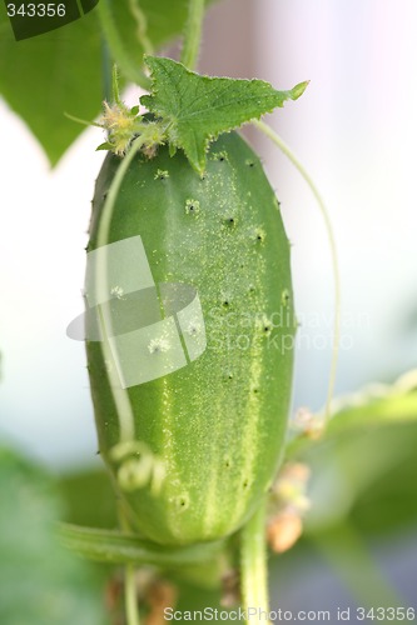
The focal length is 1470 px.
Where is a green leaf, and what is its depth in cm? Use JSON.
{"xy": [205, 104], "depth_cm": 34.9}
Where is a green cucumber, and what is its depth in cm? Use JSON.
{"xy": [237, 364], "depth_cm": 37.6}
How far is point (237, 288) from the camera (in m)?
0.372
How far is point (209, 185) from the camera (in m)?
0.370
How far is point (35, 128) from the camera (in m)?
0.469
